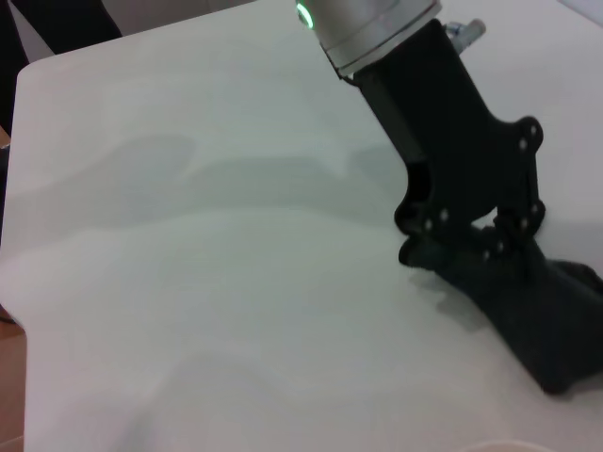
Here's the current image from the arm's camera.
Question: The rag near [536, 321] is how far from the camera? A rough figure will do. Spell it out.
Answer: Thirty-one centimetres.

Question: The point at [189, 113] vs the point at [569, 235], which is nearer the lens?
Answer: The point at [569, 235].

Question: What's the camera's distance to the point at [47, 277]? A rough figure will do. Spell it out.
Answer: Forty-two centimetres.

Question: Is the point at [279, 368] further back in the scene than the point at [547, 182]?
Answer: No.

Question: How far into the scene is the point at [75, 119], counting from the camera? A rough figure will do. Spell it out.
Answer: Fifty-six centimetres.

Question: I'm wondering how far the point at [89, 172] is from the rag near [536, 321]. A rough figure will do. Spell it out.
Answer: Thirty-eight centimetres.

